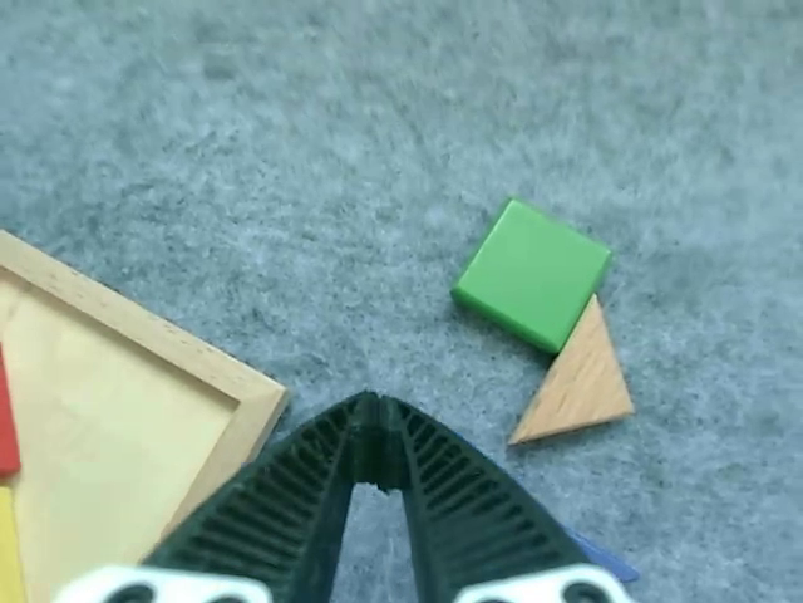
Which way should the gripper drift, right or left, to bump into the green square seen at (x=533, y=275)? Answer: Right
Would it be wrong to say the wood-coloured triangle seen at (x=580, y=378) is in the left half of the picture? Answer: Yes
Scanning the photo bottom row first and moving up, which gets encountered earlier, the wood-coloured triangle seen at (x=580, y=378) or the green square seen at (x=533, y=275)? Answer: The wood-coloured triangle
